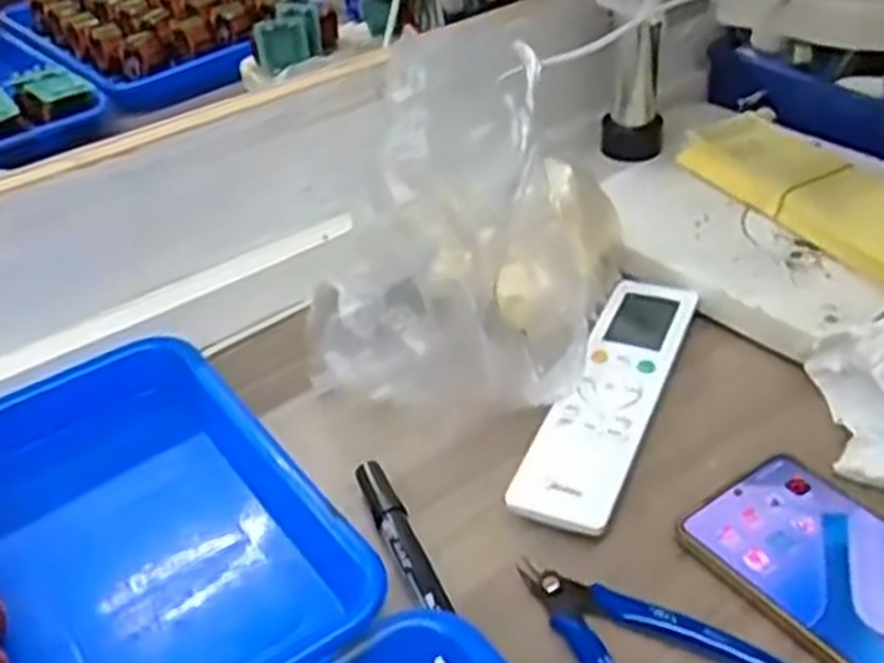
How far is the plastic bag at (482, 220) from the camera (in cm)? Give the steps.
Edge pixels: (461, 37), (461, 404)
Physical size across the view ≈ 19.7 cm
Apparent size = 404 - 37 = 367 px
Focal length ≈ 940 px
Depth = focal length * physical size / apparent size = 940 * 19.7 / 367 = 50.5 cm
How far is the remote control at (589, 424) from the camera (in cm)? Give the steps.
Edge pixels: (649, 283), (550, 526)
Physical size across the view ≈ 14.0 cm
Apparent size = sqrt((649 - 550)^2 + (526 - 283)^2) = 262 px
Depth = focal length * physical size / apparent size = 940 * 14.0 / 262 = 50.2 cm
